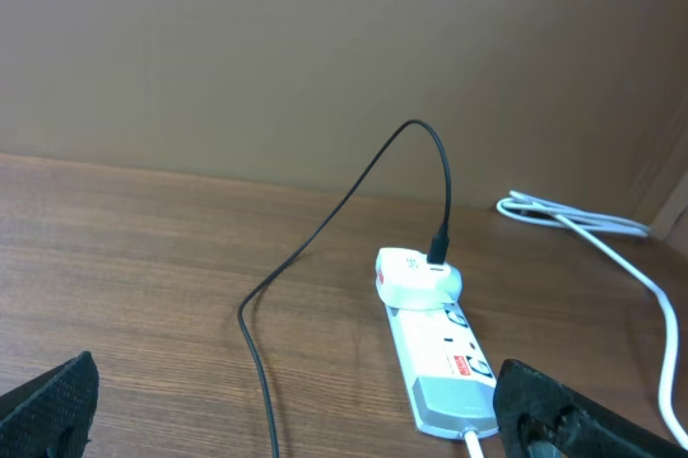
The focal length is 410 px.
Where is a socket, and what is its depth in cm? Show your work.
Pixel: (435, 344)
Edges: (412, 250), (464, 433)
Size in pixels = sqrt((464 - 412)^2 + (433 - 250)^2) = 190 px
True size: about 15.2 cm
Distance = focal length * true size / size in pixels = 410 * 15.2 / 190 = 32.8 cm
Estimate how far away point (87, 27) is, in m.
0.527
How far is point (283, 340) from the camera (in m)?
0.340
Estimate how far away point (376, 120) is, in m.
0.575
